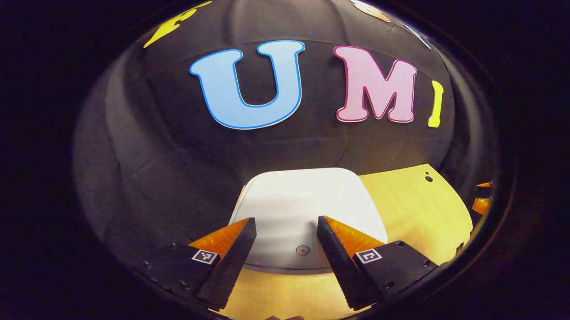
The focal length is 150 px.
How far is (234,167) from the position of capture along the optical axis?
55.3 cm

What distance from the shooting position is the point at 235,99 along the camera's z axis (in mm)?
360

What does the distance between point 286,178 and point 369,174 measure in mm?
565

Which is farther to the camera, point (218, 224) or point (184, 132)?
point (218, 224)

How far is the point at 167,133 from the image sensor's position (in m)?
0.41

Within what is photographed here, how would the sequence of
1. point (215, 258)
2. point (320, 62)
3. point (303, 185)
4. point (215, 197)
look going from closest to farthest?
1. point (215, 258)
2. point (303, 185)
3. point (320, 62)
4. point (215, 197)

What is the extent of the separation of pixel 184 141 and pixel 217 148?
14.9cm

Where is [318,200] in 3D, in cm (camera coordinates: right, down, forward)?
(5.4, 6.6, 21.7)

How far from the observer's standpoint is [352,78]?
324 mm

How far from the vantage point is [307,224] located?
0.599ft

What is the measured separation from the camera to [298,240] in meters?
0.16

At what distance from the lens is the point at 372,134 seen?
467 millimetres

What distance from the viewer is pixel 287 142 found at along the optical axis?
48.9 cm

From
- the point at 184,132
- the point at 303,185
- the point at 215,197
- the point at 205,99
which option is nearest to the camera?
the point at 303,185

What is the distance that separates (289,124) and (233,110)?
0.18 meters

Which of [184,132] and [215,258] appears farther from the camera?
[184,132]

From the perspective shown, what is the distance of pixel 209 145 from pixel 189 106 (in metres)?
0.18

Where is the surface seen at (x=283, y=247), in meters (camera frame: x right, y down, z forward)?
(-0.002, 0.122, 0.154)

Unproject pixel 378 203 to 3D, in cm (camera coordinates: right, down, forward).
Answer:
(39.3, 18.9, 48.8)

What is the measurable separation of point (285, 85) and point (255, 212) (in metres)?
0.37

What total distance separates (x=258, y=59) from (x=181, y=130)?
0.38 m

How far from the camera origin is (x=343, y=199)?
0.689ft
